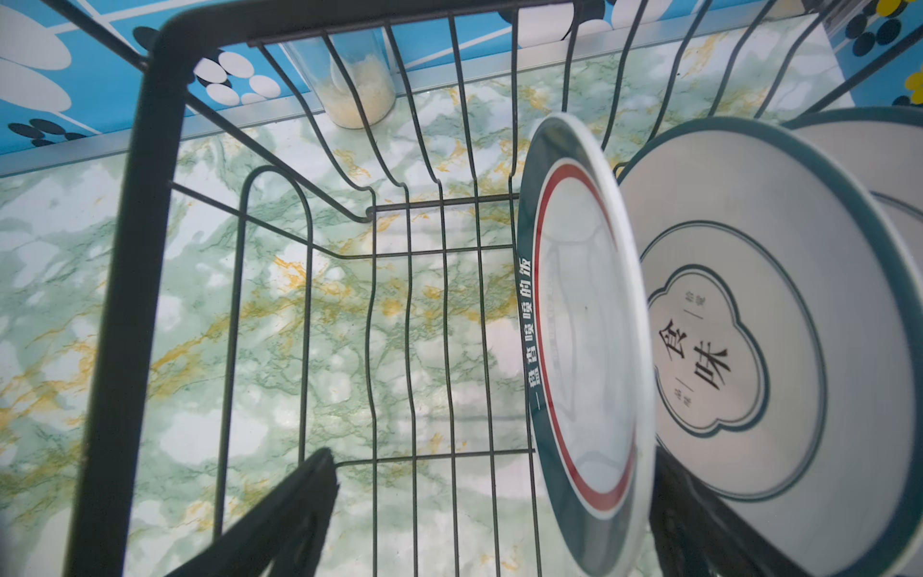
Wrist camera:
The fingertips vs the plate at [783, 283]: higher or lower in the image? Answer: lower
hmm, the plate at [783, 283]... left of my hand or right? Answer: right
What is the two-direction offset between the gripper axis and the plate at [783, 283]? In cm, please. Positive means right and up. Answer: [10.3, 3.8]
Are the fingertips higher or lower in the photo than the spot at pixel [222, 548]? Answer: higher
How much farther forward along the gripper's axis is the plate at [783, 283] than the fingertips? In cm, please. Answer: 3.7
